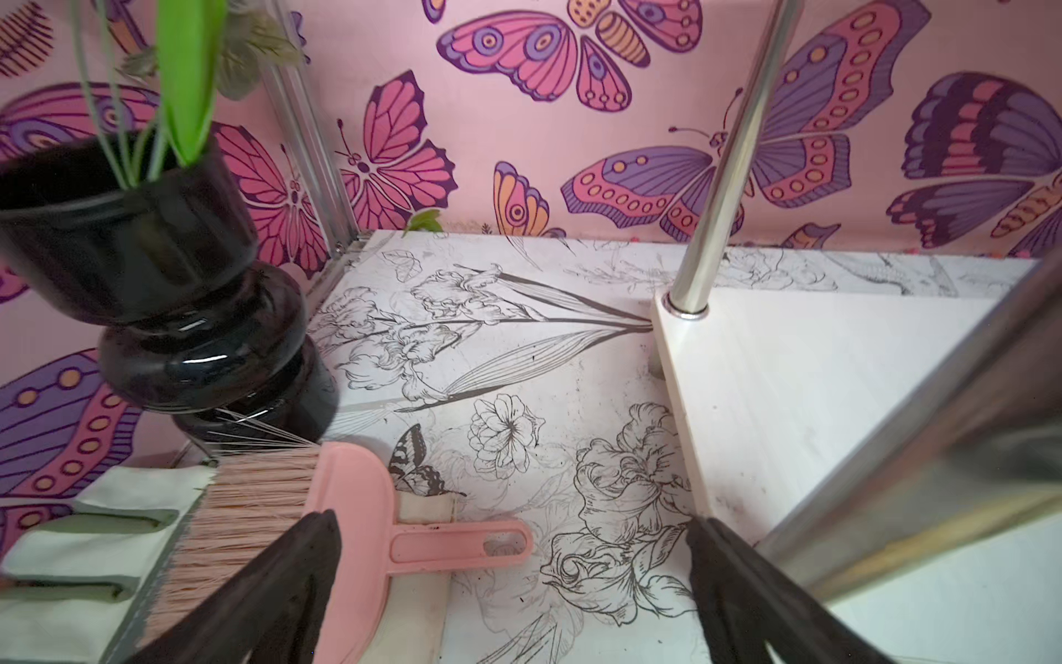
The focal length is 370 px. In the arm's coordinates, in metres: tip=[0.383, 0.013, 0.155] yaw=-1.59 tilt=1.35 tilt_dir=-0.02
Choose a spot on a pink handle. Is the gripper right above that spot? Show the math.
Pink handle: at (437, 547)
Where the gripper would land: (519, 663)
Offset right in the picture ≈ -0.045 m
Offset up in the picture ≈ 0.045 m
Picture right, in the arm's axes = (cos(yaw), sin(yaw)) = (cos(-1.59), sin(-1.59)) = (-0.019, -1.000)
Picture up, in the arm's axes = (-sin(yaw), cos(yaw)) = (1.000, -0.019)
Move = offset right × picture right + offset up × picture up = -0.045 × (-0.019, -1.000) + 0.045 × (1.000, -0.019) = (0.046, 0.044) m
Target = tip + move = (0.383, 0.013) + (0.046, 0.044) = (0.429, 0.057) m
Distance to move = √(0.046² + 0.044²) = 0.064 m
Lined up (within 0.02 m)? 0.064 ≥ 0.02, so no
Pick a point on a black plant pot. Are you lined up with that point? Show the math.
Black plant pot: at (138, 259)
Where the gripper would land: (519, 663)
Offset right in the picture ≈ -0.165 m
Offset up in the picture ≈ 0.104 m
Picture right, in the arm's axes = (cos(yaw), sin(yaw)) = (cos(-1.59), sin(-1.59)) = (-0.019, -1.000)
Picture up, in the arm's axes = (-sin(yaw), cos(yaw)) = (1.000, -0.019)
Move = offset right × picture right + offset up × picture up = -0.165 × (-0.019, -1.000) + 0.104 × (1.000, -0.019) = (0.107, 0.163) m
Target = tip + move = (0.383, 0.013) + (0.107, 0.163) = (0.490, 0.176) m
Distance to move = √(0.107² + 0.163²) = 0.195 m
Lined up (within 0.02 m)? 0.195 ≥ 0.02, so no
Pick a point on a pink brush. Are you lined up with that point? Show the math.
Pink brush: at (385, 547)
Where the gripper would land: (519, 663)
Offset right in the picture ≈ -0.073 m
Offset up in the picture ≈ 0.045 m
Picture right, in the arm's axes = (cos(yaw), sin(yaw)) = (cos(-1.59), sin(-1.59)) = (-0.019, -1.000)
Picture up, in the arm's axes = (-sin(yaw), cos(yaw)) = (1.000, -0.019)
Move = offset right × picture right + offset up × picture up = -0.073 × (-0.019, -1.000) + 0.045 × (1.000, -0.019) = (0.046, 0.072) m
Target = tip + move = (0.383, 0.013) + (0.046, 0.072) = (0.429, 0.085) m
Distance to move = √(0.046² + 0.072²) = 0.085 m
Lined up (within 0.02 m)? 0.085 ≥ 0.02, so no
